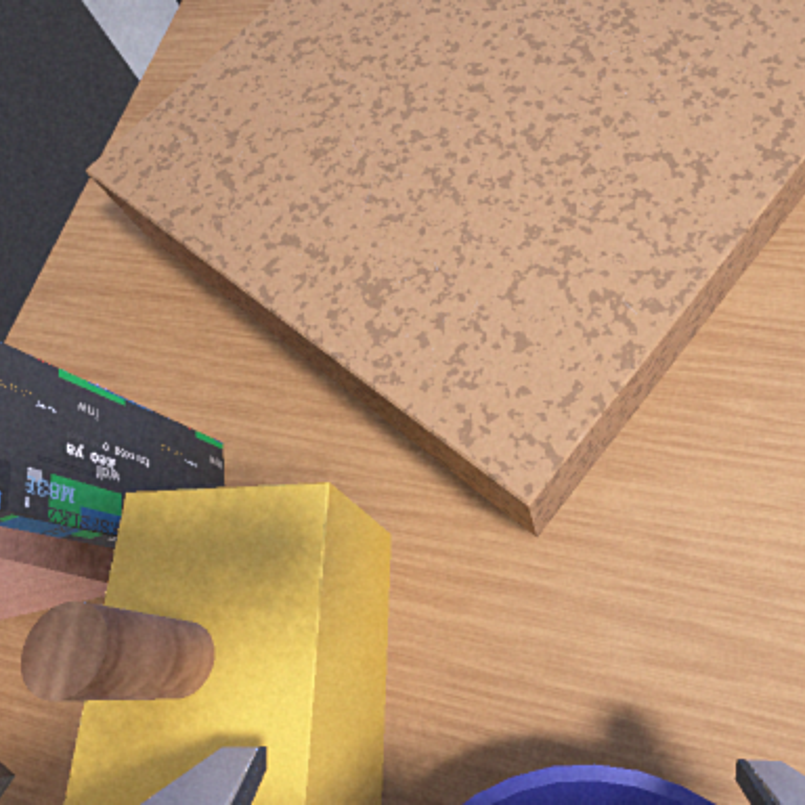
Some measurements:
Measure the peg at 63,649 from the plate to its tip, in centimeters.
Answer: Roughly 3.6 centimetres.
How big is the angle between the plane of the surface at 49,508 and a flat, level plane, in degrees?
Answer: Roughly 79°.
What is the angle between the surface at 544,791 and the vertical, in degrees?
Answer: Roughly 23°.
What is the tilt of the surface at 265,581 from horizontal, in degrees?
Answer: Roughly 0°.
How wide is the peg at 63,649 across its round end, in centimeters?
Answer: Roughly 1.5 centimetres.
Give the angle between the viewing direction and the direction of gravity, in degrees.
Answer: Roughly 27°.
